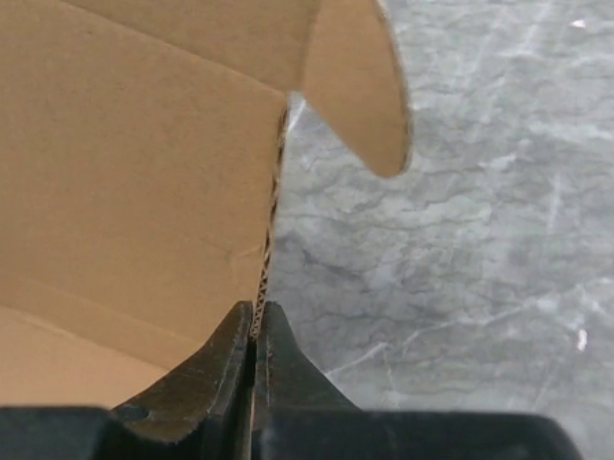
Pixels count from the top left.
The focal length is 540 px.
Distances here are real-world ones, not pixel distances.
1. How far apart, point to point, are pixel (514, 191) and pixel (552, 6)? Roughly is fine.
101 mm
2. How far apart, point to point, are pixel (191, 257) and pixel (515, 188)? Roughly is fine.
162 mm
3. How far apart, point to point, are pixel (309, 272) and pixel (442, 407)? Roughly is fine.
79 mm
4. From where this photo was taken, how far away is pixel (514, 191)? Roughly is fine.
249 mm
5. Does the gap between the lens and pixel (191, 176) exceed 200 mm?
nope
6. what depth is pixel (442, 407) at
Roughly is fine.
223 mm
